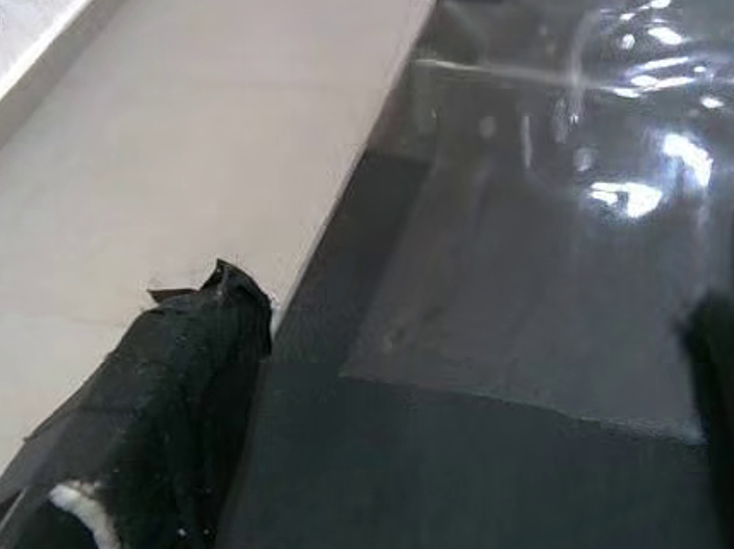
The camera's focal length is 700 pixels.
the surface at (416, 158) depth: 6.6 inches
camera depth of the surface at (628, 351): 4.9 inches
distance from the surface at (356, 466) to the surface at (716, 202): 3.7 inches
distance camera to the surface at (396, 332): 5.5 inches
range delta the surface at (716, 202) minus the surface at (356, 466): 1.0 inches
